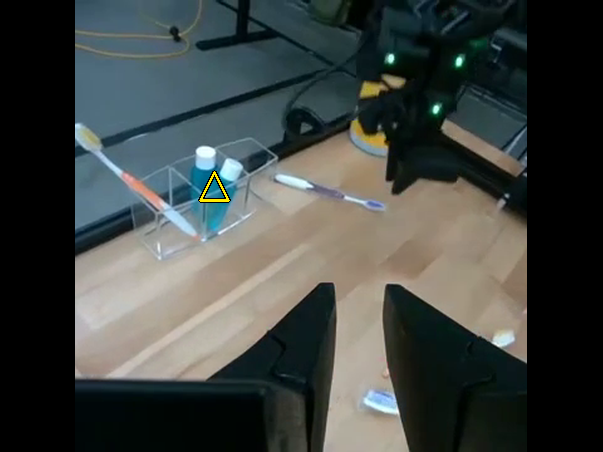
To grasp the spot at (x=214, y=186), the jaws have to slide left.
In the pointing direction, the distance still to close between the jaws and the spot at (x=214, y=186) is 38.8 cm.
